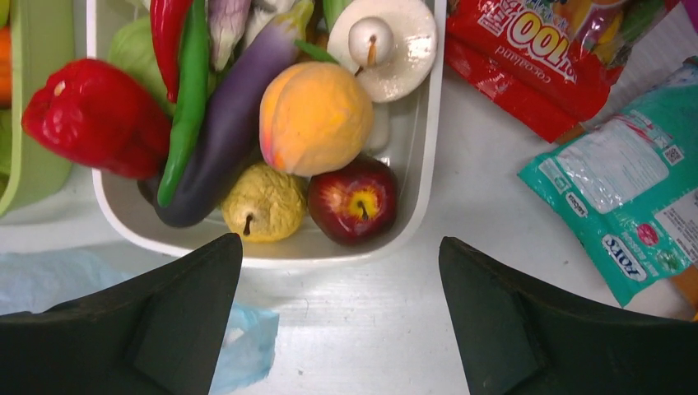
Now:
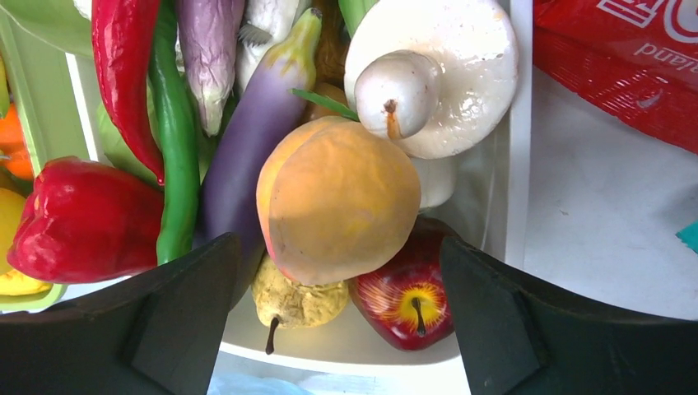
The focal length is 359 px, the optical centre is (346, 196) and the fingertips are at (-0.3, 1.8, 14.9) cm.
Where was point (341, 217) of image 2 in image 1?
[330, 109]
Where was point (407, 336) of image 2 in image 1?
[352, 228]
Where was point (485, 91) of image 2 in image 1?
[417, 57]
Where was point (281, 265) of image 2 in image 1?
[278, 148]
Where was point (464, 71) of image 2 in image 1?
[407, 44]
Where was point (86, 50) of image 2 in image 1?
out of view
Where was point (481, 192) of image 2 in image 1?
[404, 148]
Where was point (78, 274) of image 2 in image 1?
[89, 152]
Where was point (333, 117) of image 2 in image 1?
[321, 61]
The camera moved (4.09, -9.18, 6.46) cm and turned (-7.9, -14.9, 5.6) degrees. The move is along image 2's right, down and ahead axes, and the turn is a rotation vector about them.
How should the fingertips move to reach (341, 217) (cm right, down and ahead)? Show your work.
Match in image 1: (330, 109)
Lens distortion: small
With the camera's turn undone = (330, 109) rotated by (7.9, 14.9, -5.6) degrees = (414, 49)
Shift in y = 49 − 217 = -168 px
Pixels from centre = 49 − 196 = -147 px
Depth = (focal length × move down − pixels from centre × move ahead) / shift = (359 × (-9.18) − (-147) × 6.46) / (-168) = (-3295.62 − (-949.62)) / (-168) = -2346 / (-168) = 14.0 cm
Right of the camera = (x − centre x) × depth / focal length = (341 − 346) × 14.0 / 359 = -0.2 cm
Down from the camera = (y − centre y) × depth / focal length = (217 − 196) × 14.0 / 359 = 0.8 cm
From the fingertips = (right, down, depth) − fingertips = (-0.2, 0.8, 14.0) − (-0.3, 1.8, 14.9) = (0.1, -1.0, -0.9) cm
Would the fingertips close on that exact spot? maybe
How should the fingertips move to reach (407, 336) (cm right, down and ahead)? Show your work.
Match in image 1: (352, 228)
Lens distortion: small
With the camera's turn undone = (352, 228) rotated by (7.9, 14.9, -5.6) degrees = (449, 173)
Shift in y = 173 − 336 = -163 px
Pixels from centre = 173 − 196 = -23 px
Depth = (focal length × move down − pixels from centre × move ahead) / shift = (359 × (-9.18) − (-23) × 6.46) / (-163) = (-3295.62 − (-148.58)) / (-163) = -3147.04 / (-163) = 19.3 cm
Right of the camera = (x − centre x) × depth / focal length = (407 − 346) × 19.3 / 359 = 3.3 cm
Down from the camera = (y − centre y) × depth / focal length = (336 − 196) × 19.3 / 359 = 7.5 cm
From the fingertips = (right, down, depth) − fingertips = (3.3, 7.5, 19.3) − (-0.3, 1.8, 14.9) = (3.6, 5.7, 4.4) cm
Would the fingertips close on that exact spot? no
